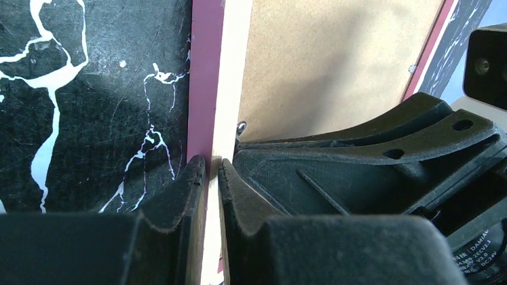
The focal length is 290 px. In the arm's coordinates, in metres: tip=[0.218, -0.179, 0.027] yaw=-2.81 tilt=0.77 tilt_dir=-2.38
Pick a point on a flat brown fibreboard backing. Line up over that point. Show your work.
Flat brown fibreboard backing: at (340, 42)
Spot straight below the gripper: (193, 148)
Gap right in the picture: about 0.129 m
Gap up in the picture: about 0.033 m
Picture right, in the arm's axes = (cos(yaw), sin(yaw)) = (cos(-2.81), sin(-2.81)) = (-0.946, -0.326)
Picture up, in the arm's axes = (-sin(yaw), cos(yaw)) = (0.326, -0.946)
Move = gap right * picture right + gap up * picture up = 0.129 * (-0.946, -0.326) + 0.033 * (0.326, -0.946) = (-0.111, -0.073) m
Goal = tip + move = (0.218, -0.179) + (-0.111, -0.073) = (0.107, -0.252) m
Length of the move = sqrt((-0.111)^2 + (-0.073)^2) = 0.133 m
Lined up before moving (within 0.02 m)? 0.133 >= 0.02, so no
